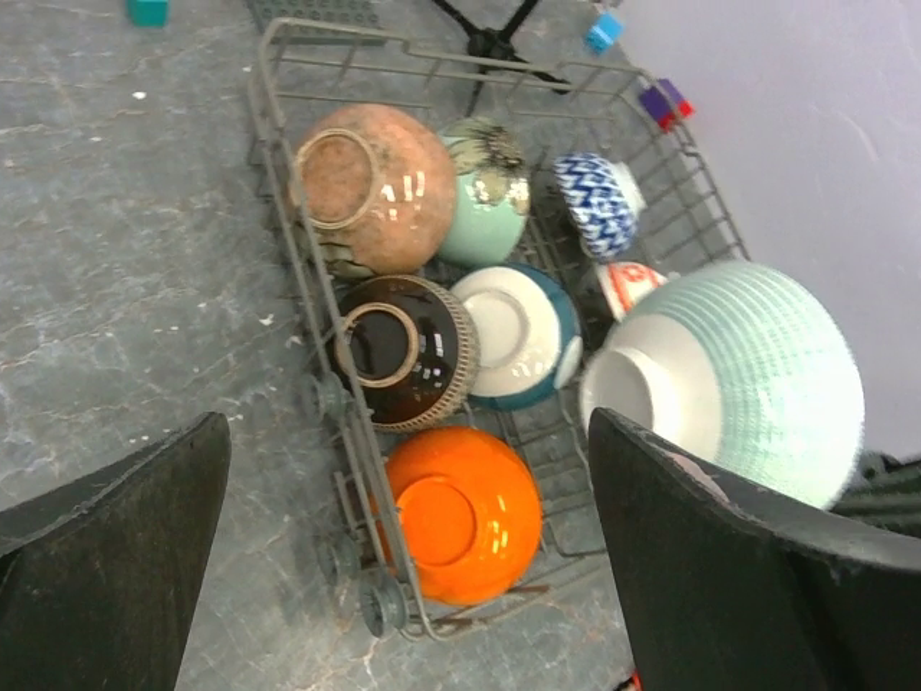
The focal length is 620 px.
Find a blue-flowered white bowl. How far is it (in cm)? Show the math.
Position in the image: (596, 183)
Edge pixels: (584, 153), (625, 249)
Span in the image = √((625 − 584)² + (249 − 153)²) = 104 px
Actual span ≈ 9.4 cm
Distance from the camera = focal length × actual span ÷ span in the image = 620 × 9.4 ÷ 104 = 56.0 cm
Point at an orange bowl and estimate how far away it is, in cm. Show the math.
Position in the image: (461, 481)
Edge pixels: (445, 428), (495, 596)
Span in the image = √((495 − 445)² + (596 − 428)²) = 175 px
Actual span ≈ 10.6 cm
Distance from the camera = focal length × actual span ÷ span in the image = 620 × 10.6 ÷ 175 = 37.6 cm
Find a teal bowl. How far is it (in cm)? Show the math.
Position in the image: (482, 147)
Edge pixels: (456, 192), (528, 194)
Span in the image = √((528 − 456)² + (194 − 192)²) = 72 px
Actual span ≈ 5.3 cm
Distance from the camera = focal length × actual span ÷ span in the image = 620 × 5.3 ÷ 72 = 45.6 cm
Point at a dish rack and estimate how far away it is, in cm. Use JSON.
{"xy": [406, 75], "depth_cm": 61.6}
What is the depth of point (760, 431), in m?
0.20
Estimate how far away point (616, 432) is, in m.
0.13
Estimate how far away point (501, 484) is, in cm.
38.1
